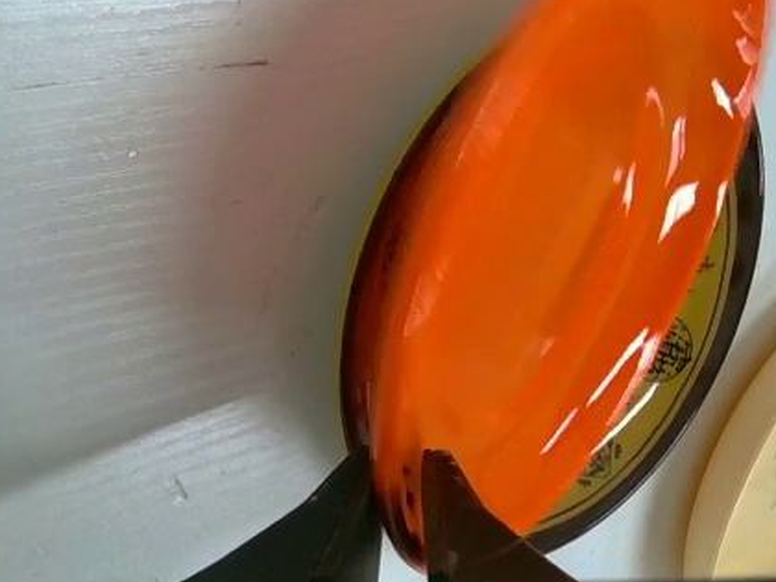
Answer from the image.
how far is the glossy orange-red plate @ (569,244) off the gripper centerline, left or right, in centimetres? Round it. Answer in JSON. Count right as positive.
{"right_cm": 4}
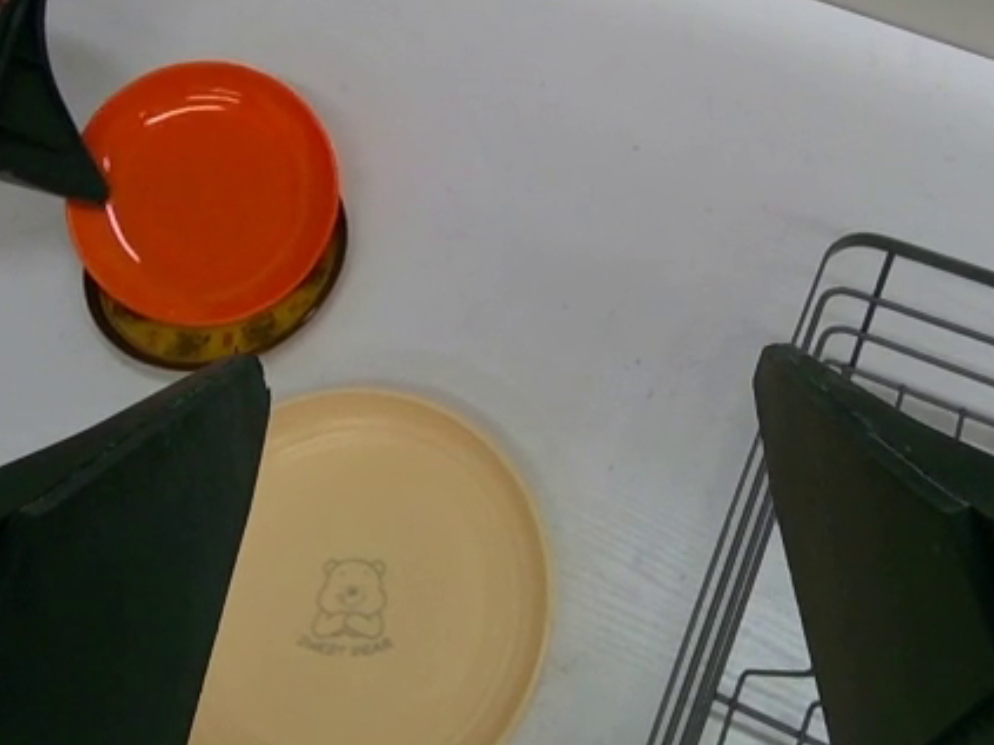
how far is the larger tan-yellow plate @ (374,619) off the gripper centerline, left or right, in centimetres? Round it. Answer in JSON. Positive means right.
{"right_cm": -7}
